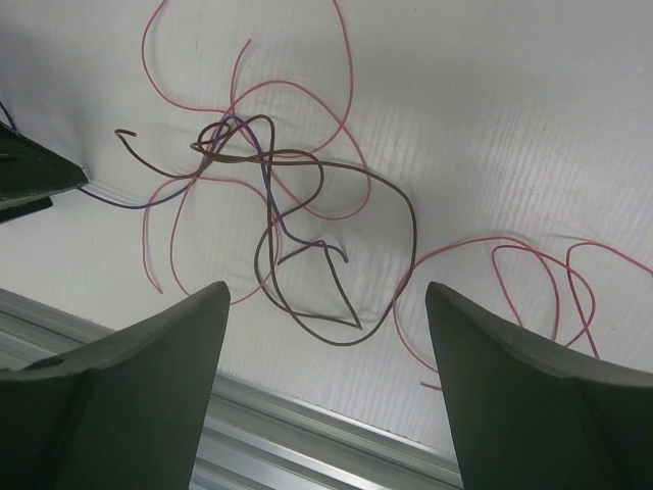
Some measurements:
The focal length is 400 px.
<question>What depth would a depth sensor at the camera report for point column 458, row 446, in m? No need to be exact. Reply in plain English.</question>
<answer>Point column 458, row 446 lies at roughly 0.12m from the camera.</answer>
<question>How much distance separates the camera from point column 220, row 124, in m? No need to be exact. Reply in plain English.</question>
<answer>Along the camera's viewing axis, point column 220, row 124 is 0.24m out.</answer>
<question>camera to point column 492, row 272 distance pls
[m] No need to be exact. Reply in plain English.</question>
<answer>The distance between the lens and point column 492, row 272 is 0.22m.</answer>
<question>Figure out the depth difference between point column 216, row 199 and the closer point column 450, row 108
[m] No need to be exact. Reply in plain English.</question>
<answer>Compared with point column 450, row 108, point column 216, row 199 is farther from the lens by 0.04m.</answer>
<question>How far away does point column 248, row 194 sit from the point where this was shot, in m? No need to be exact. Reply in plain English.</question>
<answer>Point column 248, row 194 appears at a camera distance of 0.24m.</answer>
